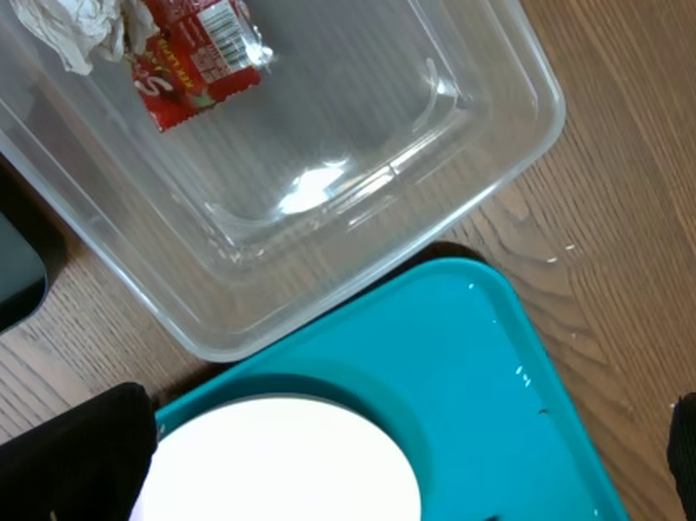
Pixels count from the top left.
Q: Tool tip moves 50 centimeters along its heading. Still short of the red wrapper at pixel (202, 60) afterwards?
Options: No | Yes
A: No
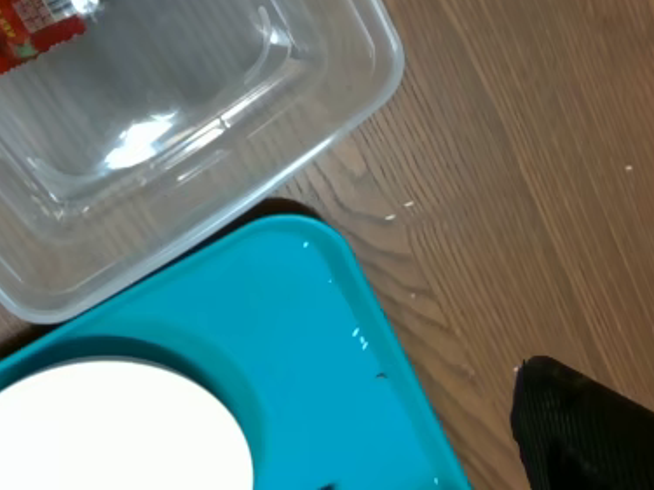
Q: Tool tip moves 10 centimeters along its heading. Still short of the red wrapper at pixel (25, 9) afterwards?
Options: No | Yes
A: Yes
